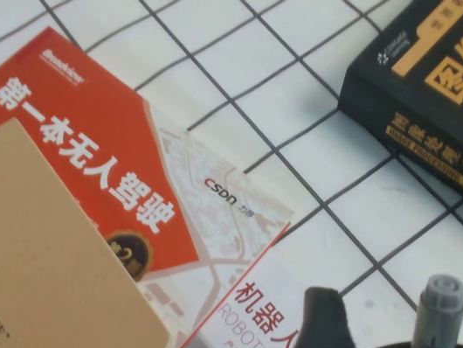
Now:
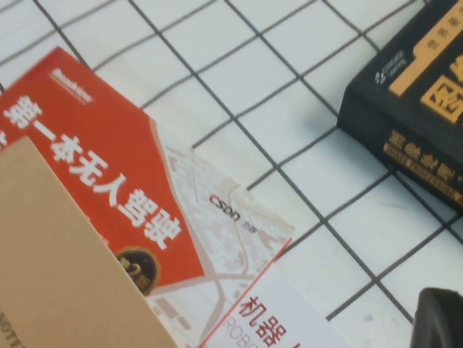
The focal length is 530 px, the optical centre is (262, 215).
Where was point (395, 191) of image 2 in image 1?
[397, 174]
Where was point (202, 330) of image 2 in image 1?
[196, 316]
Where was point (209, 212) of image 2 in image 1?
[204, 195]
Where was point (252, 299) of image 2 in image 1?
[248, 285]
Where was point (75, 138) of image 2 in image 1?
[65, 120]
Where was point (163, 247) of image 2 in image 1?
[156, 231]
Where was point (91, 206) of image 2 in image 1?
[81, 189]
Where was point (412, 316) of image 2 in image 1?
[416, 303]
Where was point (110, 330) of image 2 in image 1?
[100, 316]
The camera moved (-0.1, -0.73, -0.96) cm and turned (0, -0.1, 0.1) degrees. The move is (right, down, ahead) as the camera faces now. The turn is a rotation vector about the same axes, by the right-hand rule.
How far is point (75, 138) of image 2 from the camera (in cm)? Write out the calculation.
Same point in image 1: (65, 120)
Lens distortion: small
With the camera's turn undone = (65, 120) rotated by (0, 0.1, -0.1) degrees = (66, 120)
Shift in y = 120 − 138 = -18 px
Pixels from centre = 120 − 215 = -95 px
Depth = (focal length × move down − pixels from centre × move ahead) ÷ shift = (530 × (-0.73) − (-95) × (-0.96)) ÷ (-18) = (-386.9 − 91.2) ÷ (-18) = -478.1 ÷ (-18) = 26.6 cm
